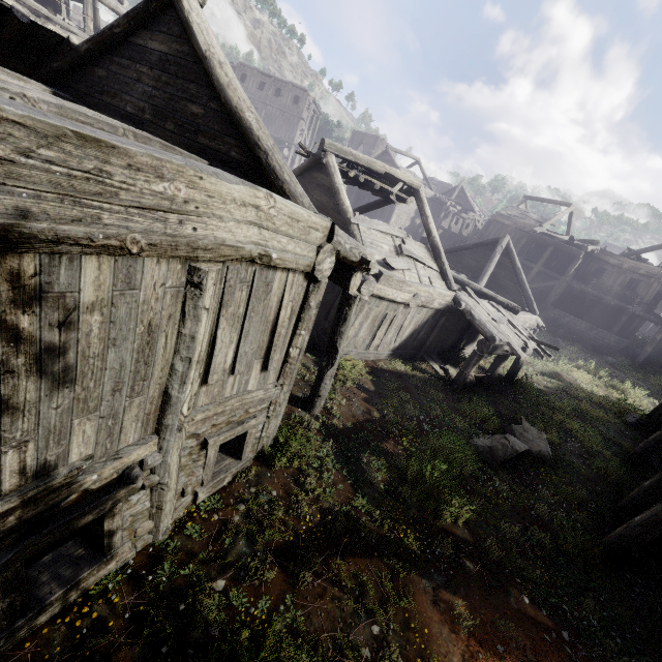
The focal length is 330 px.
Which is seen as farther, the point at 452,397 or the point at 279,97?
the point at 279,97

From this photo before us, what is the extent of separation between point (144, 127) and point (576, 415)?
61.0ft

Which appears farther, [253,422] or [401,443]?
[401,443]

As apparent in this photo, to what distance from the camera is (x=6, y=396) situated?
7.86 feet

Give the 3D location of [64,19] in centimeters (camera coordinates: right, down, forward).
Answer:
(-1298, -1519, 1612)

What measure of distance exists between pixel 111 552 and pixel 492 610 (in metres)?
6.24

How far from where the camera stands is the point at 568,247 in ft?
88.2

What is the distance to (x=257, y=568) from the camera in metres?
5.04

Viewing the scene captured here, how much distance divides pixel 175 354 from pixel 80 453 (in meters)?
1.25

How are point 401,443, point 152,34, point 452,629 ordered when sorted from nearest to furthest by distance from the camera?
1. point 452,629
2. point 152,34
3. point 401,443

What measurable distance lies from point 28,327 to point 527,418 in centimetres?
1511

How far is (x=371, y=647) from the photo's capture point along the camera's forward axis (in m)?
4.71

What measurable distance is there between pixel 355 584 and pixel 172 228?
5.85 metres

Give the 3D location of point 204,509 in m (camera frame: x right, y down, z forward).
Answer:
(-2.09, 2.95, 5.47)

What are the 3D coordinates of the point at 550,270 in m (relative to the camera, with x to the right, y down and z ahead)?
(19.68, -5.42, 29.64)

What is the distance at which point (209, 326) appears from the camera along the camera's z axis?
146 inches

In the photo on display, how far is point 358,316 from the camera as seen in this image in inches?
419

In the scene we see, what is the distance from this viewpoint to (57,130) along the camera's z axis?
1.98 metres

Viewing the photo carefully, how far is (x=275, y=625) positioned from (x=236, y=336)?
3864 millimetres

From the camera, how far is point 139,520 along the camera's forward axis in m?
4.40

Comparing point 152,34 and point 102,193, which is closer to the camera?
point 102,193

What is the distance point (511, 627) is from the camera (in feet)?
18.7

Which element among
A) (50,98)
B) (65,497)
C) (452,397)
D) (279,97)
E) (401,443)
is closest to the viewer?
(65,497)
